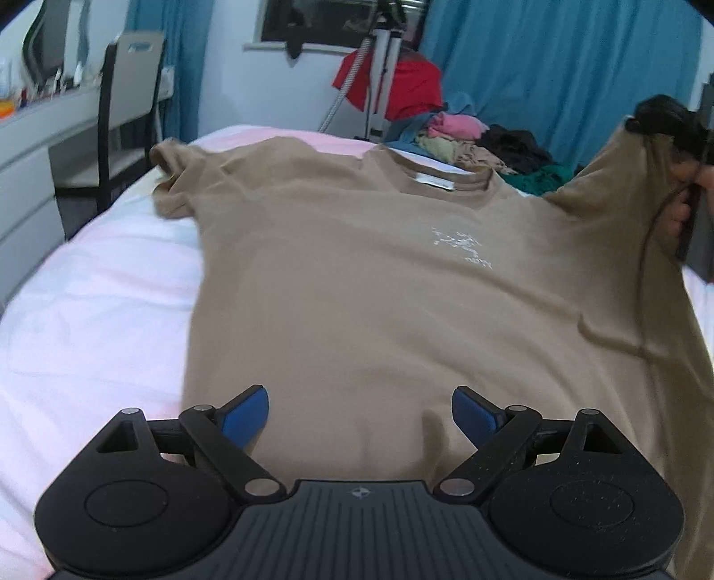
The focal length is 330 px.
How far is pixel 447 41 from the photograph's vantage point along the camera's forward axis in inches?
40.54

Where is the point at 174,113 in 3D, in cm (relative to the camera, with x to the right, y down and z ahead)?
(-91.7, -97.6, 123.2)

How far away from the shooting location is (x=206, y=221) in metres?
0.26

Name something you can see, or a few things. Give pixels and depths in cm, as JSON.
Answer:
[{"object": "bed", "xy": [103, 285], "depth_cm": 20.9}]

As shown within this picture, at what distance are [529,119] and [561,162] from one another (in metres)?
0.28

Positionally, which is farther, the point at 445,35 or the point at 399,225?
the point at 445,35

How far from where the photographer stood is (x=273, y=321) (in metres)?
0.21

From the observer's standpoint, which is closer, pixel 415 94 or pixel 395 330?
pixel 395 330

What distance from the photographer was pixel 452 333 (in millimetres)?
228

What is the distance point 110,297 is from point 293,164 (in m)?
0.25

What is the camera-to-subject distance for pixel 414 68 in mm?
942

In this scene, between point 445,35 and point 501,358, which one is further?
point 445,35

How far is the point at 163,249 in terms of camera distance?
0.820 feet

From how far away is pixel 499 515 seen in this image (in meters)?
0.05

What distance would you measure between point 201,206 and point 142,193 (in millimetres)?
137

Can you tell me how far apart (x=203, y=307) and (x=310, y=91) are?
1493 mm

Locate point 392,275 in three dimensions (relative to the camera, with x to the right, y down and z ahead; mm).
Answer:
(25, -29, 266)

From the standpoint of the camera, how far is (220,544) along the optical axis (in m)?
0.04
